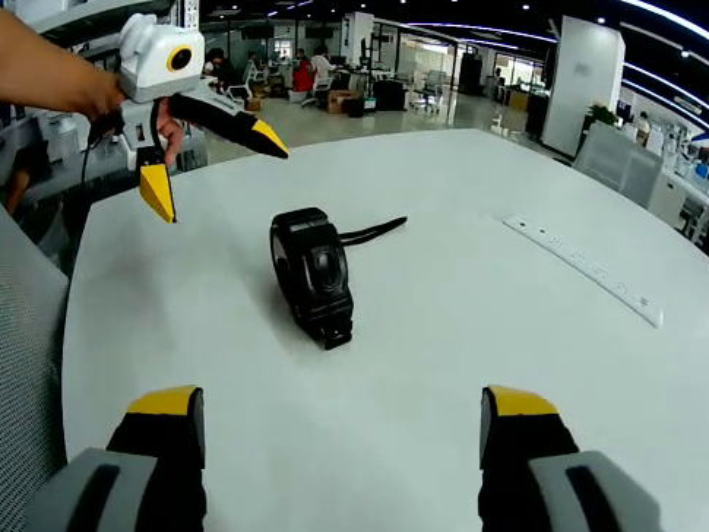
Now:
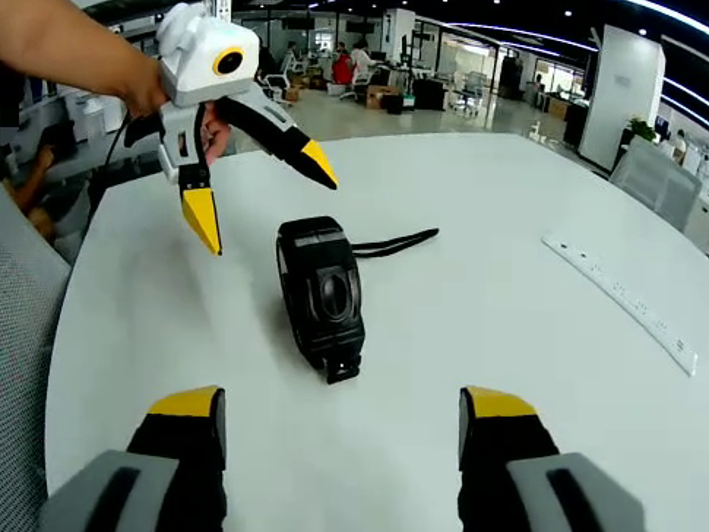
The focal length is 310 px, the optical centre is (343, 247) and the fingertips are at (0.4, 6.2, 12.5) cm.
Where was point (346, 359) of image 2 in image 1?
[340, 325]
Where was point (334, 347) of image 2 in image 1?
[329, 315]
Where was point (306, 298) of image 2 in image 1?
[302, 274]
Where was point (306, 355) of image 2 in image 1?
[303, 327]
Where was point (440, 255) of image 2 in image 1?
[411, 240]
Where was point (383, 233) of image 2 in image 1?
[358, 223]
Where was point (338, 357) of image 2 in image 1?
[333, 324]
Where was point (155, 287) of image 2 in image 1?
[153, 290]
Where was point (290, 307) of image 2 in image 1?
[285, 288]
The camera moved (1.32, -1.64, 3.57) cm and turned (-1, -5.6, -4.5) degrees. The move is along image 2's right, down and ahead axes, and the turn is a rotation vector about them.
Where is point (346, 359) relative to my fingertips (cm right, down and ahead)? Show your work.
In image 1: (340, 325)
Lens distortion: small
Corrected for the turn = (340, 325) rotated by (1, 5.6, 4.5) degrees = (364, 320)
Shift in y = 320 - 359 = -39 px
Pixels from centre = 320 - 247 = 73 px
Depth = (focal length * move down - pixels from centre * move ahead) / shift = (310 * (-1.64) - 73 * 3.57) / (-39) = (-508.4 - 260.61) / (-39) = -769.01 / (-39) = 19.7 cm
Right of the camera ≈ 0.2 cm
Down from the camera ≈ 7.5 cm
Offset = (right, down, depth) - fingertips = (0.2, 7.5, 19.7) - (0.4, 6.2, 12.5) = (-0.2, 1.3, 7.2) cm
Is that point where the fingertips would close? no
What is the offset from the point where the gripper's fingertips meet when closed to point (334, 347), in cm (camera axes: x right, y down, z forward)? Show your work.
In image 1: (329, 315)
Lens distortion: small
Corrected for the turn = (329, 315) rotated by (1, 5.6, 4.5) degrees = (354, 309)
Shift in y = 309 - 347 = -38 px
Pixels from centre = 309 - 247 = 62 px
Depth = (focal length * move down - pixels from centre * move ahead) / shift = (310 * (-1.64) - 62 * 3.57) / (-38) = (-508.4 - 221.34) / (-38) = -729.74 / (-38) = 19.2 cm
Right of the camera ≈ -0.6 cm
Down from the camera ≈ 6.4 cm
Offset = (right, down, depth) - fingertips = (-0.6, 6.4, 19.2) - (0.4, 6.2, 12.5) = (-1.0, 0.2, 6.7) cm
Is that point where the fingertips would close? no
